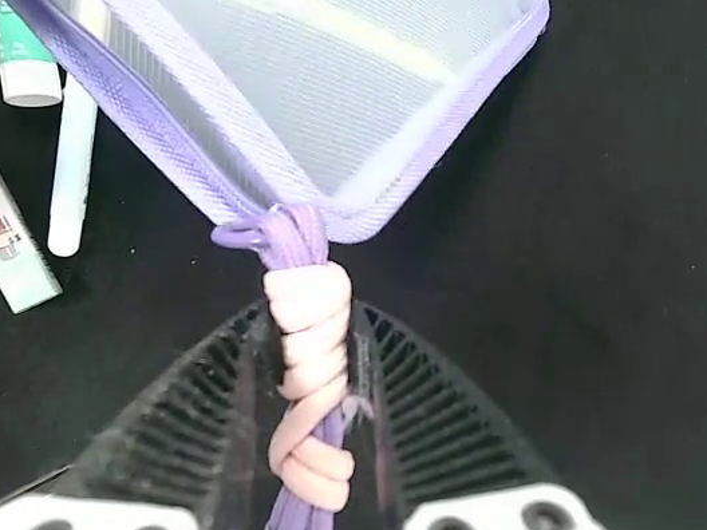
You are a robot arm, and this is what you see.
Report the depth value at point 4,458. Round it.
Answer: 24 cm.
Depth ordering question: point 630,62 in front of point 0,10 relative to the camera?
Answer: No.
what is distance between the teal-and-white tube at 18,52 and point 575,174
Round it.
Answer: 25 cm.
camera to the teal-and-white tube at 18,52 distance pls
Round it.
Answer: 22 cm.
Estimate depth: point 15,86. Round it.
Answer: 22 cm.
